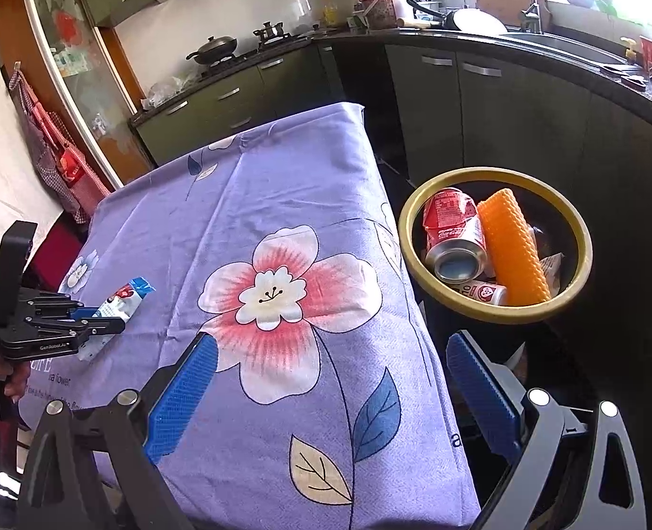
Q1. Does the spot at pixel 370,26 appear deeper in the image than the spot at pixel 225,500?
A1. yep

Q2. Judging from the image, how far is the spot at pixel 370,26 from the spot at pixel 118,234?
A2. approx. 1214 millimeters

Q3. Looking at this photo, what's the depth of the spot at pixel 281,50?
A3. approx. 1429 millimeters

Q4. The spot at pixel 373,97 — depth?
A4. approx. 1188 millimeters

